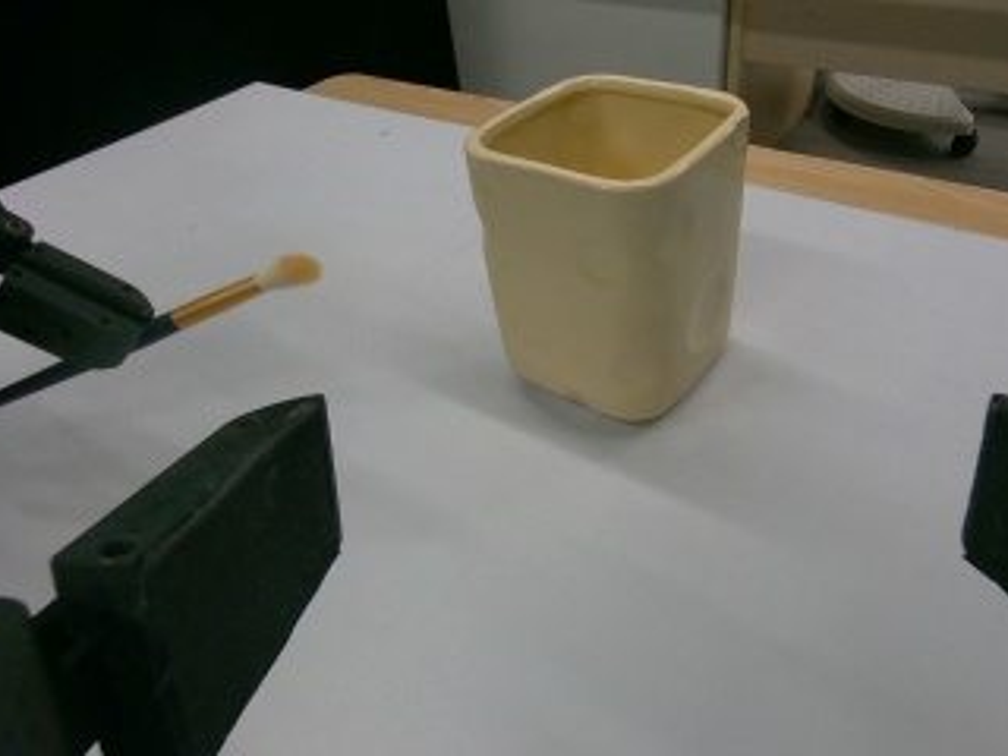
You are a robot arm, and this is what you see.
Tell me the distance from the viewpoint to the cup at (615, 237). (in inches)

I'd estimate 8.5 inches.

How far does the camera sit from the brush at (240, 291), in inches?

Roughly 9.0 inches from the viewpoint.

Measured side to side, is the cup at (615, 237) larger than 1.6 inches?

Yes.

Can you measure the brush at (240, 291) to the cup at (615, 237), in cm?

I'd say 12.6 centimeters.

